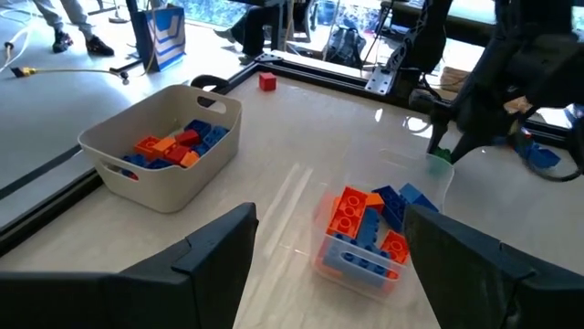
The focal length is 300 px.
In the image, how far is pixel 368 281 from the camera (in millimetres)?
302

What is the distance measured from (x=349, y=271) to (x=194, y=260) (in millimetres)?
265

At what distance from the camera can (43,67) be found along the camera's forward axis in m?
2.529

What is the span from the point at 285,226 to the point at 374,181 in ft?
0.540

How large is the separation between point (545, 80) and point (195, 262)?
425 millimetres

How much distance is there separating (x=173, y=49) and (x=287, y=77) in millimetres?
2582

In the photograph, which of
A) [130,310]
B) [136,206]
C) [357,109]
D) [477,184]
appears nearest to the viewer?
[130,310]

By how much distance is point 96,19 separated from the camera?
10.712 ft

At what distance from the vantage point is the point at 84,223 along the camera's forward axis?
35.9 cm

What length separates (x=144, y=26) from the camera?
2536mm

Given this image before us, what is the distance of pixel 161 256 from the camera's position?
67 millimetres

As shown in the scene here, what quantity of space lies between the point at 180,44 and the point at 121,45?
67.2 centimetres

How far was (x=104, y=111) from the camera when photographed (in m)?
2.101

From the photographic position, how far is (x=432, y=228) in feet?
0.280

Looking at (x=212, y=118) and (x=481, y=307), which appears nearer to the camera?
(x=481, y=307)

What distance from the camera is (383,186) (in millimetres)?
416

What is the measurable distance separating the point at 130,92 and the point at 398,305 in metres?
2.590

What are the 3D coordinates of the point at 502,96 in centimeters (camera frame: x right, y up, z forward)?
(28.8, 9.8, 40.5)

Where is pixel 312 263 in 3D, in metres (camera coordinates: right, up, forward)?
(0.020, -0.110, 0.339)

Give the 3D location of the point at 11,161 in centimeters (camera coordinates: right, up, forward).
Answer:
(-157.5, 3.4, 162.5)

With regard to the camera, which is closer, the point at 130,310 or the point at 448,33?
the point at 130,310

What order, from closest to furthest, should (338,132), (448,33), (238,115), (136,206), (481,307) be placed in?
1. (481,307)
2. (136,206)
3. (238,115)
4. (338,132)
5. (448,33)

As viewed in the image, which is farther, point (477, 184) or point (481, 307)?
point (477, 184)
